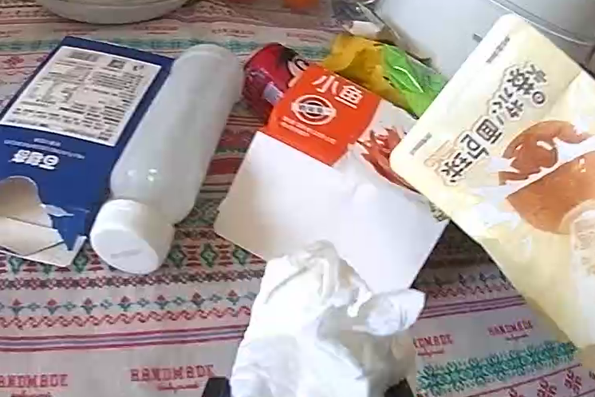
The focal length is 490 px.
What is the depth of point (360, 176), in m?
0.271
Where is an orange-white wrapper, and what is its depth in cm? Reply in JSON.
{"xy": [335, 152], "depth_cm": 27.4}
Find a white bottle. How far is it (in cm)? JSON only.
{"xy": [167, 167], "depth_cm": 24.1}
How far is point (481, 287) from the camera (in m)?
0.311
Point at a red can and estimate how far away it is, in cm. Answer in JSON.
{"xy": [268, 75], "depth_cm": 30.6}
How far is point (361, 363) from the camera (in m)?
0.105
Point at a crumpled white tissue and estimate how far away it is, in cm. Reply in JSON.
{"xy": [320, 375], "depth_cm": 10.5}
